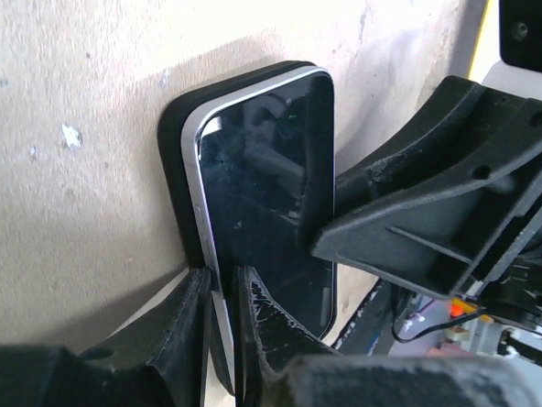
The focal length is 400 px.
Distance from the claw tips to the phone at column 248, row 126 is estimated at 5.5 centimetres.
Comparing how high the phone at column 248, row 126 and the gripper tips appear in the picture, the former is higher.
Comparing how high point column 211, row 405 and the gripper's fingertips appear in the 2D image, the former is lower.
